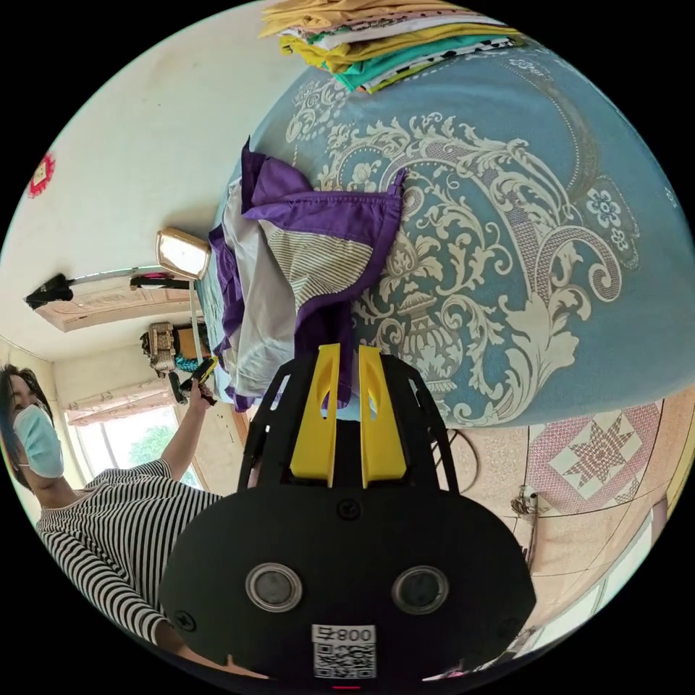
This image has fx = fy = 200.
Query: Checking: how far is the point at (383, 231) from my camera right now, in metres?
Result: 0.189 m.
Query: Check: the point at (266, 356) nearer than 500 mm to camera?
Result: Yes.
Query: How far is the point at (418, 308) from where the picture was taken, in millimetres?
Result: 181 mm.
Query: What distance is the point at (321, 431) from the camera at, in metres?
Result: 0.072 m.
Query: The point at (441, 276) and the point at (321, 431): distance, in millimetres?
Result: 160 mm.
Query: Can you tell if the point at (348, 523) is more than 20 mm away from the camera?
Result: Yes.
